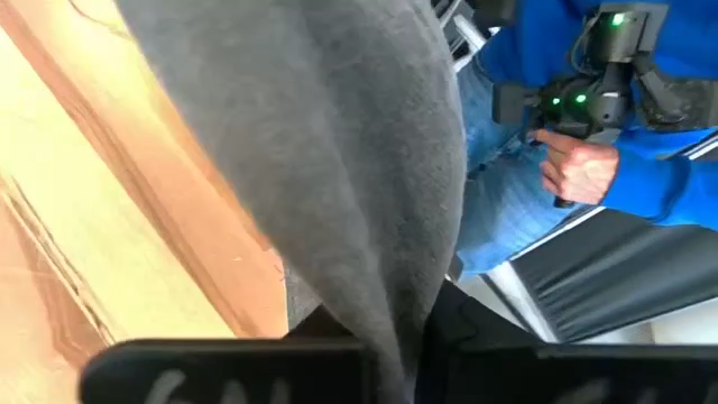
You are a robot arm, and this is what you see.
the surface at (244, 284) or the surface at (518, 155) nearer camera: the surface at (244, 284)
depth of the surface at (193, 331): 17 centimetres
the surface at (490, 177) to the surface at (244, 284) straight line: 62 centimetres
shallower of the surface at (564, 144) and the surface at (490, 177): the surface at (564, 144)
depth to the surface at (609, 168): 47 centimetres
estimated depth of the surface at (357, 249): 8 centimetres
